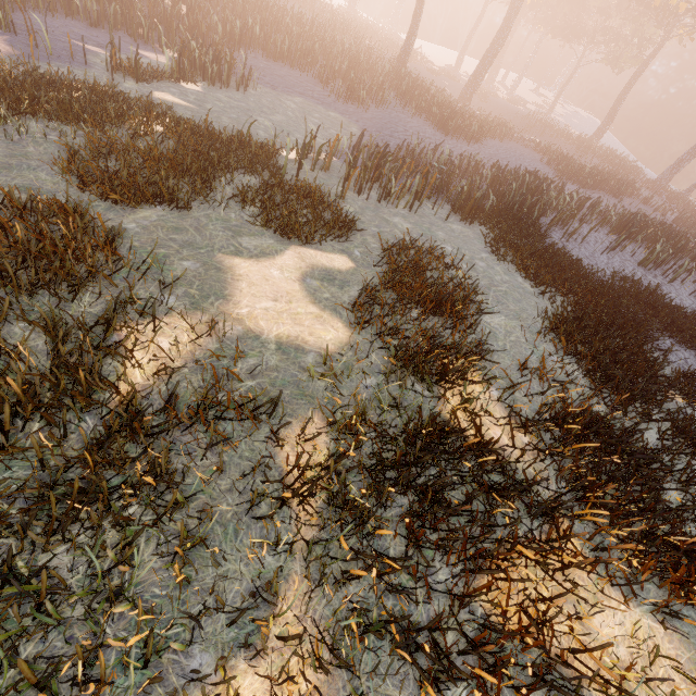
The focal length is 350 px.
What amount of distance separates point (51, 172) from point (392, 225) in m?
6.97

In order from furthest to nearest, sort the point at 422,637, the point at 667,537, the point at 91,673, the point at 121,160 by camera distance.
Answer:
the point at 121,160, the point at 667,537, the point at 422,637, the point at 91,673

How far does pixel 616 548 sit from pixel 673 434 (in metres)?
3.50

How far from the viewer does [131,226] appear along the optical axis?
5.61 meters

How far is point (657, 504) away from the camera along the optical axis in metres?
4.39

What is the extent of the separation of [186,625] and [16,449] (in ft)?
6.56

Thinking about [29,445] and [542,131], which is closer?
[29,445]

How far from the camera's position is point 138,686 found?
226 centimetres

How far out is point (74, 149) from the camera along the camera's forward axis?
6.75 meters

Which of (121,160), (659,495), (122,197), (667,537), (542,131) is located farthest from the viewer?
(542,131)

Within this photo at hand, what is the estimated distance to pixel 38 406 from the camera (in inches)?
128

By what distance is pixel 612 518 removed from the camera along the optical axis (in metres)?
4.32

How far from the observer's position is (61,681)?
85.7 inches

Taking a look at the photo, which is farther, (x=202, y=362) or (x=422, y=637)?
(x=202, y=362)

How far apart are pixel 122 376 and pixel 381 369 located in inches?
126

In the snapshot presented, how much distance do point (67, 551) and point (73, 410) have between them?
1.28m

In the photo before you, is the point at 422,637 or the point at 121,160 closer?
the point at 422,637

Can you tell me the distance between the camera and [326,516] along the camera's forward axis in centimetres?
339

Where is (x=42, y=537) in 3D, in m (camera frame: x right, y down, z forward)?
(-2.31, 1.44, 2.64)

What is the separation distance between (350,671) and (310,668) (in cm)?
30

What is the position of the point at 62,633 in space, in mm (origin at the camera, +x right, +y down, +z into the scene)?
(-1905, 1905, 2322)

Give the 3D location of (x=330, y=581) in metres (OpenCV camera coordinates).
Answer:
(-0.16, 2.02, 3.01)

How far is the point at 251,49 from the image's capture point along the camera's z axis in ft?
61.5
